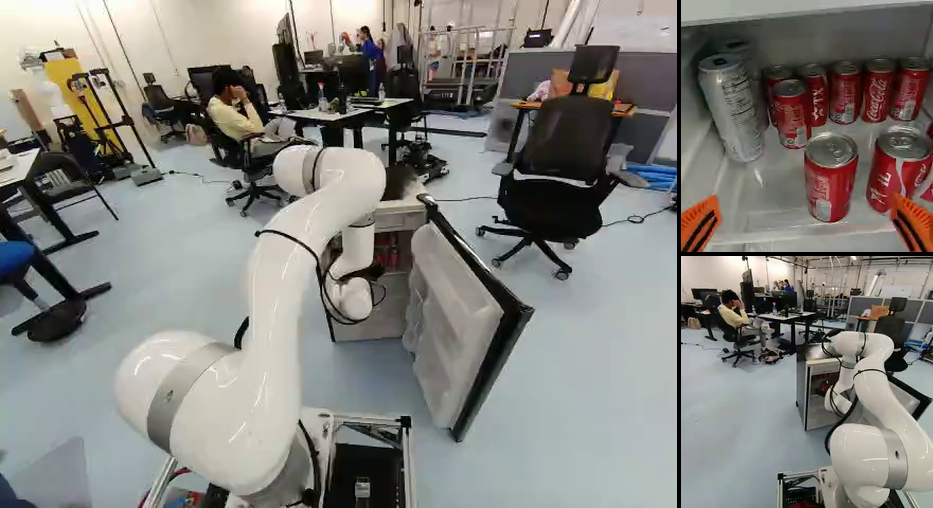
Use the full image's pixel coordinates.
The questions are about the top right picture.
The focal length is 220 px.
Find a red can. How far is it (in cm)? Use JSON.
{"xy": [831, 177], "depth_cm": 21.6}
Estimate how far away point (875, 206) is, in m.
0.273
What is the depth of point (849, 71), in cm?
36.8
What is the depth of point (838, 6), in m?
0.119
